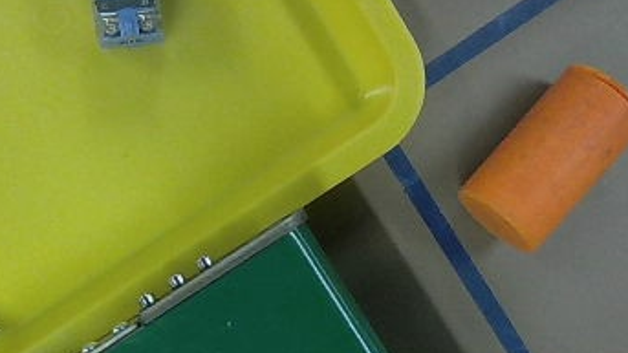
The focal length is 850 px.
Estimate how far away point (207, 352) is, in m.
0.35
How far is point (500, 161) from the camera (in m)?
0.39
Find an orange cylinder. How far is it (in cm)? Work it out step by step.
Pixel: (579, 127)
Endpoints: (489, 230), (617, 83)
Apparent size = √((617 - 489)² + (230 - 83)²) = 195 px
True size ≈ 8.7 cm
Depth = focal length · true size / apparent size = 850 · 8.7 / 195 = 37.9 cm
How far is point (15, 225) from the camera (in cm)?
40.7
